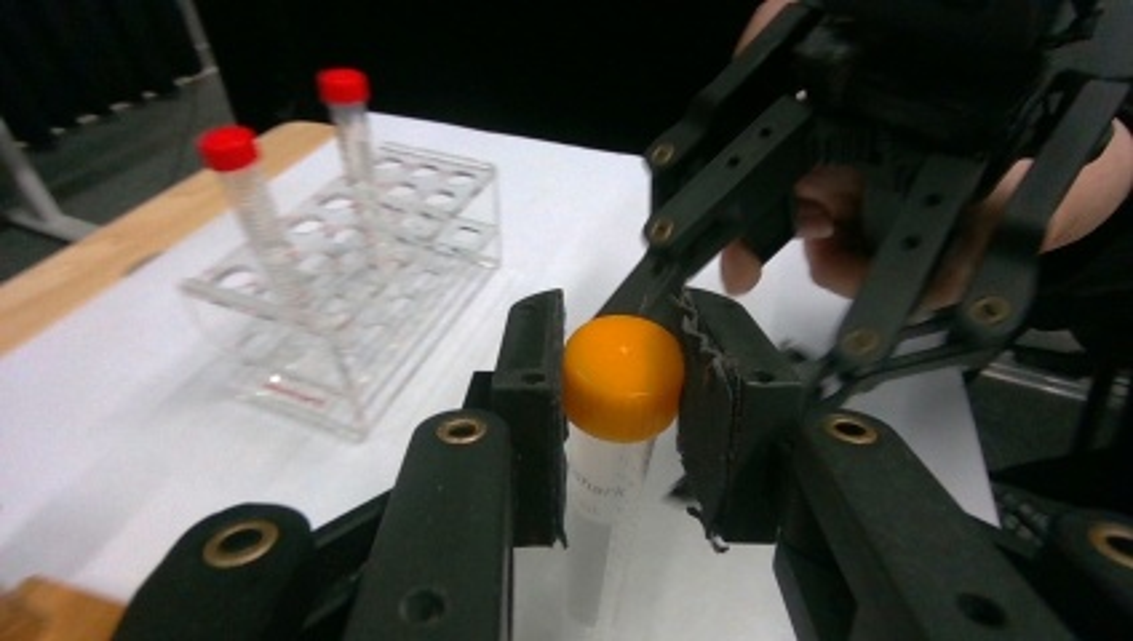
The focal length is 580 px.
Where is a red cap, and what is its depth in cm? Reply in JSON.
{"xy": [225, 145], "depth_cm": 23.1}
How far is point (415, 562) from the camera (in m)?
0.052
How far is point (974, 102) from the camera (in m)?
0.120
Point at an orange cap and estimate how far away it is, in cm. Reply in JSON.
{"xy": [623, 361], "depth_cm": 9.1}
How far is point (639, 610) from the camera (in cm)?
22.2
